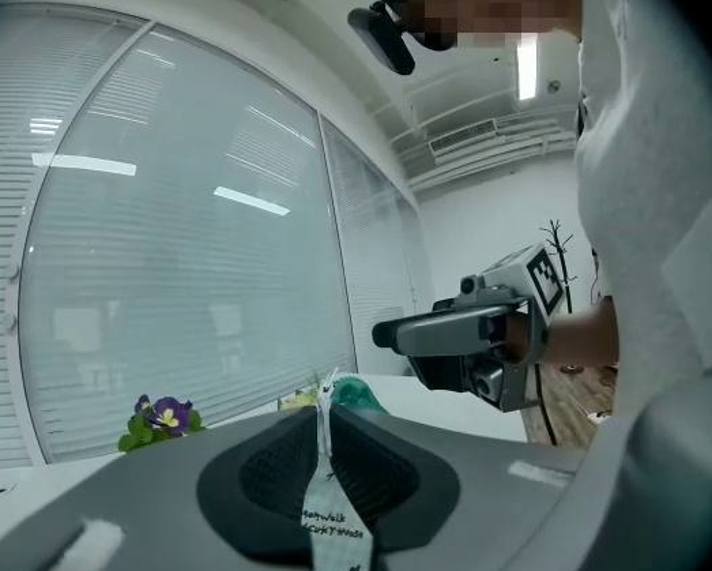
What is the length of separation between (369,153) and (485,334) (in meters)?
1.997

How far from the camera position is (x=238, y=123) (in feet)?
2.013

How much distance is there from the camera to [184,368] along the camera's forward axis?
0.357m

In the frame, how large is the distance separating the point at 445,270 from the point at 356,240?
2.106 m

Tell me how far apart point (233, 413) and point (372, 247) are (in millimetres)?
1153

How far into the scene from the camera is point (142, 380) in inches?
10.54

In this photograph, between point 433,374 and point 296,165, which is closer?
point 433,374

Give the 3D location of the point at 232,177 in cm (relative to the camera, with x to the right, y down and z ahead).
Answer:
(-39.4, -36.7, 56.6)

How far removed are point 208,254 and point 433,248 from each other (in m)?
2.937

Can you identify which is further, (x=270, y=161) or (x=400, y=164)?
(x=400, y=164)

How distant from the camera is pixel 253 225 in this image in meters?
0.612

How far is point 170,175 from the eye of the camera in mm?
393

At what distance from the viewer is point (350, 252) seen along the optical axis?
1072 mm

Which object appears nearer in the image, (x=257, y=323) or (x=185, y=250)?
(x=185, y=250)

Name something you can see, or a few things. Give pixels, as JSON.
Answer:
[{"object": "pouch", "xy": [334, 530]}]

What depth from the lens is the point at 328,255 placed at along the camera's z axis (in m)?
0.920

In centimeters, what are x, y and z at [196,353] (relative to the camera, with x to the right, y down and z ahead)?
(-38.5, 16.3, 39.2)

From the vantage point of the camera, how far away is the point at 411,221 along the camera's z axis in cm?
251.3
